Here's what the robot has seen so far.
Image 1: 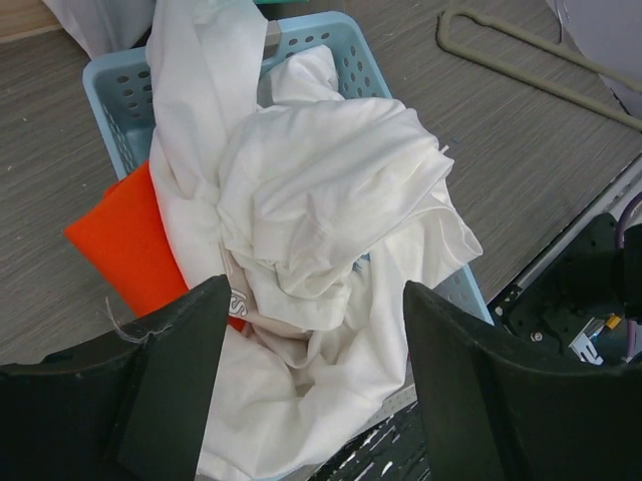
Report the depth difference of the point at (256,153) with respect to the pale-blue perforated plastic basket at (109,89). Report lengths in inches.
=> -1.6 in
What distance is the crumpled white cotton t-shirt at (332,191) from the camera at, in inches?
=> 7.9 in
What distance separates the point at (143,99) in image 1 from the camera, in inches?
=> 11.9 in
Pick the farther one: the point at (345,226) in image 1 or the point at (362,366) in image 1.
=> the point at (362,366) in image 1
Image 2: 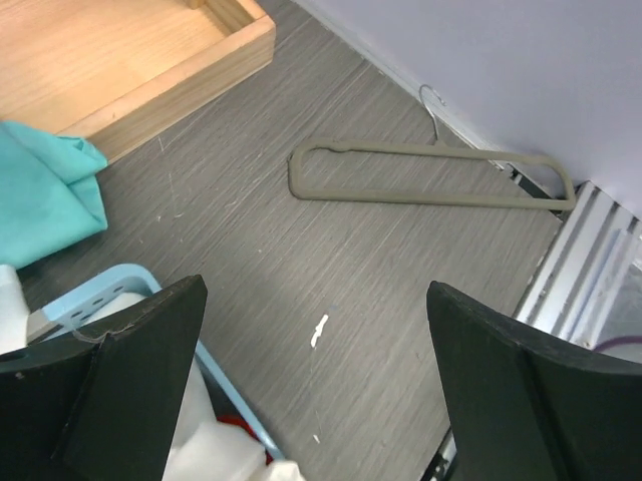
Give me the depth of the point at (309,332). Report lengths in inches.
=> 14.2 in
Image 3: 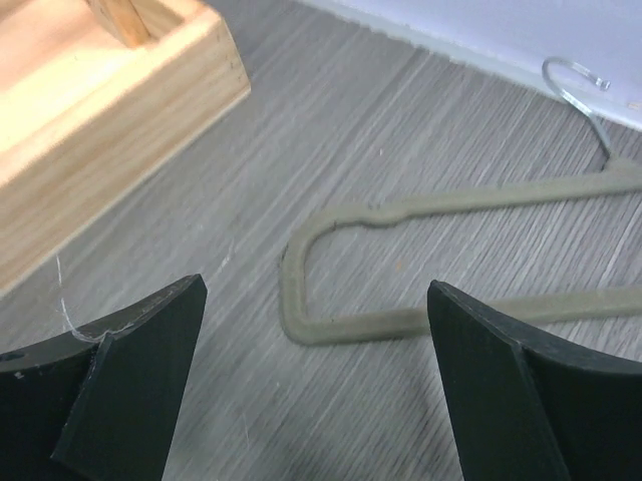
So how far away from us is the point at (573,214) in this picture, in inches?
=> 7.4 in
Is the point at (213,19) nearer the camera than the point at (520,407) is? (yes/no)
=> no
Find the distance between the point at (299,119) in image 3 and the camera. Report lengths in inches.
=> 9.3 in
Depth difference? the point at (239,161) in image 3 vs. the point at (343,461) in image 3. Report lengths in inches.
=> 2.8 in
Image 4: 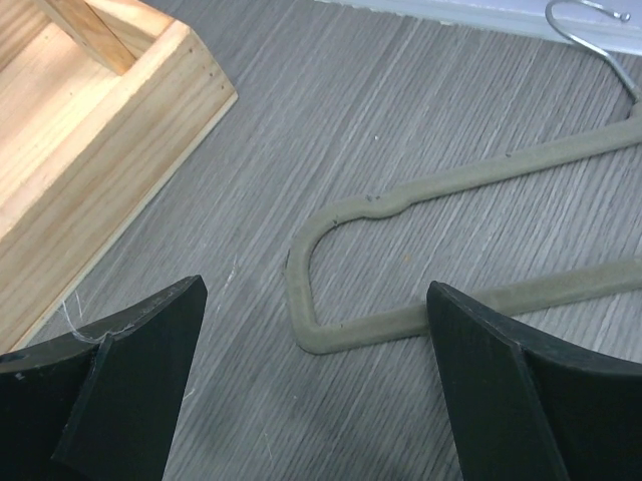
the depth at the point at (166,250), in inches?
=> 8.5 in
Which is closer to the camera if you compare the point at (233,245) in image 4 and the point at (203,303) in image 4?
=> the point at (203,303) in image 4
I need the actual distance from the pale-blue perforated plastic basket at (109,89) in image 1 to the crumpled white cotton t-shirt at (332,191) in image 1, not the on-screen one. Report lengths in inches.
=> 7.4 in
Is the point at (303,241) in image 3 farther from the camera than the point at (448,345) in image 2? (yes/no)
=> yes
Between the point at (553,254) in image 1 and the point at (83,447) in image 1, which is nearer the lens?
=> the point at (83,447) in image 1
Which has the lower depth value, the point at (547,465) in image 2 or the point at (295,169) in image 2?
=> the point at (547,465) in image 2
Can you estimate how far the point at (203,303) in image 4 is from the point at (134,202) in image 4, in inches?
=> 4.2 in
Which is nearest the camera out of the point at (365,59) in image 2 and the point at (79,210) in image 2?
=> the point at (79,210) in image 2
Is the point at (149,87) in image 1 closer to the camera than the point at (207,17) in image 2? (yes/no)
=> yes
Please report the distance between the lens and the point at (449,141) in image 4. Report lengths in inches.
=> 7.6 in
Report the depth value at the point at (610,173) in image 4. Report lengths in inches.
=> 6.5 in
